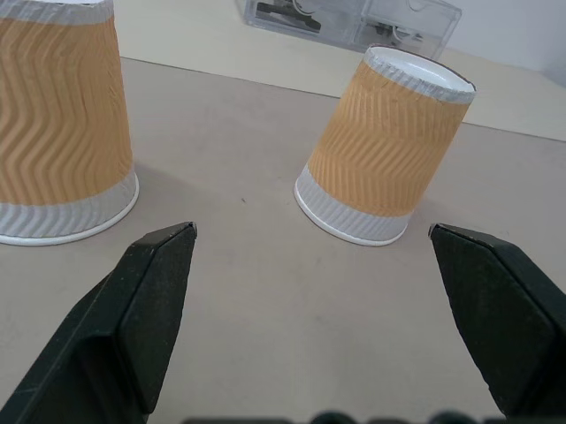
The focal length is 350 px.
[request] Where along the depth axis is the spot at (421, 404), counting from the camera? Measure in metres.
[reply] 0.137m.
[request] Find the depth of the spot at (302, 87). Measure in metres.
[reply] 0.346m.
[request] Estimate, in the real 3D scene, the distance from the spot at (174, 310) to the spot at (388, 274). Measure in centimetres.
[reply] 13.7cm.
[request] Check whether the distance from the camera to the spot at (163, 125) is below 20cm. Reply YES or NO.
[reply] NO.
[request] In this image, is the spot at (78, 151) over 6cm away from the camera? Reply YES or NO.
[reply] YES.
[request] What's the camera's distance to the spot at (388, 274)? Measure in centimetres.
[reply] 19.2cm.
